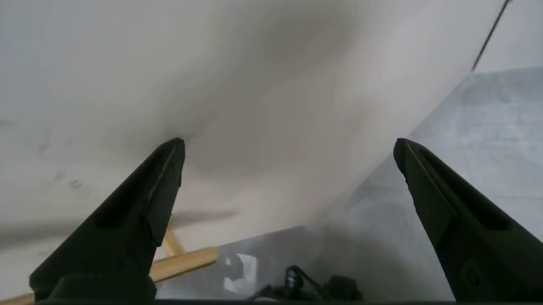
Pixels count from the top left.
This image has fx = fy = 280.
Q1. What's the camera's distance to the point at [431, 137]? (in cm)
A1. 61.7 centimeters.

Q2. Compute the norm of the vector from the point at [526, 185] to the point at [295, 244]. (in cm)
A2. 51.1 centimeters.

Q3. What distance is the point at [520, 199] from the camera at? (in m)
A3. 0.533 meters.

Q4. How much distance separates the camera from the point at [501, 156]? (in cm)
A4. 55.5 centimeters.

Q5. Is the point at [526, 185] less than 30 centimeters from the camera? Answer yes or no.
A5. No.

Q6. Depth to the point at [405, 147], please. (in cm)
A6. 12.7 centimeters.

